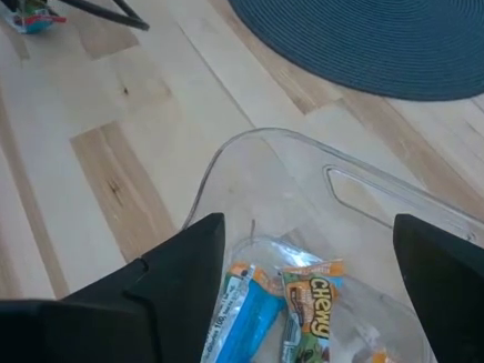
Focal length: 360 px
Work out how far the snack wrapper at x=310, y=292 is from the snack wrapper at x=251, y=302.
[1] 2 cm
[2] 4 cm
[2]

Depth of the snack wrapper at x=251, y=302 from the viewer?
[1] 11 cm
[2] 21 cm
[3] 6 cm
[2]

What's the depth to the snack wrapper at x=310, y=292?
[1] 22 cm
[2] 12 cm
[1]

